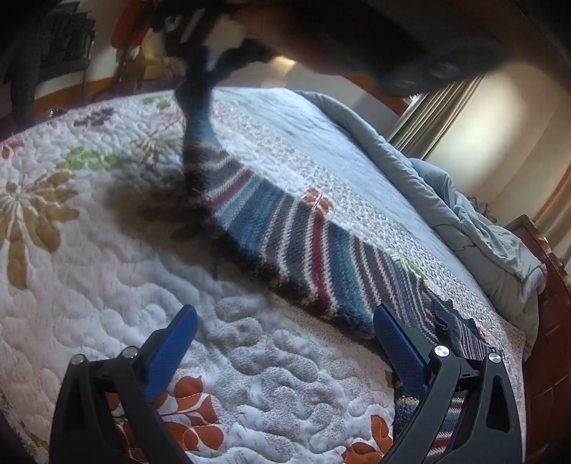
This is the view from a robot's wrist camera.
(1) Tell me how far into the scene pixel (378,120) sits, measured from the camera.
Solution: 148.9 cm
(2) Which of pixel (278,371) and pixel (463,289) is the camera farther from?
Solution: Pixel (463,289)
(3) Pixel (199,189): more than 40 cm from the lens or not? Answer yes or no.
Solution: No
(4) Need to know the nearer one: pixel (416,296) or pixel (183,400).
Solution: Pixel (183,400)
